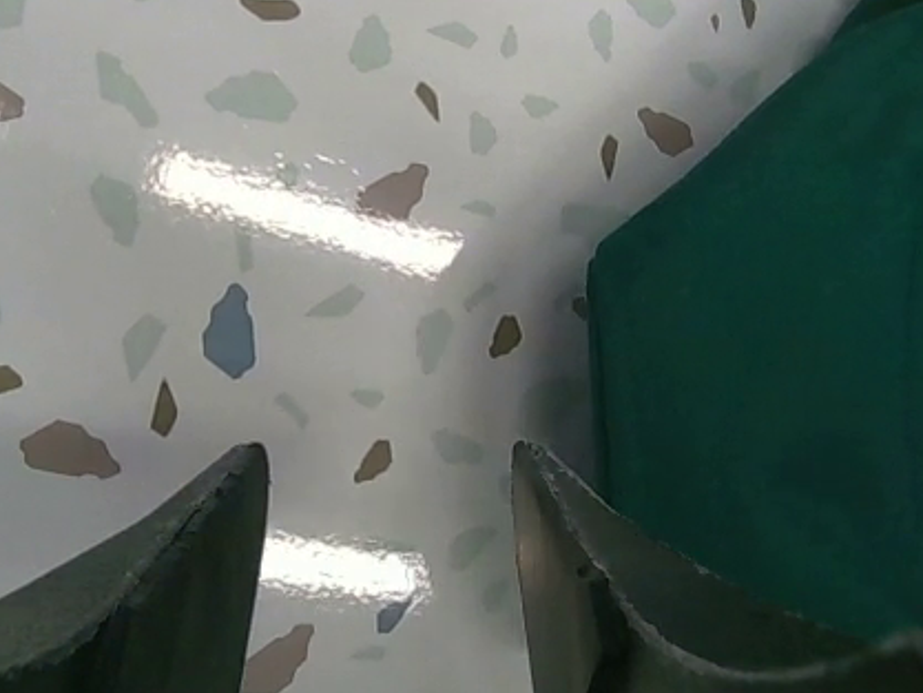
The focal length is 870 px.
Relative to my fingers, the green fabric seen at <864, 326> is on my right.
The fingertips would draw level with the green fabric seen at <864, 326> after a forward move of 5.4 cm.
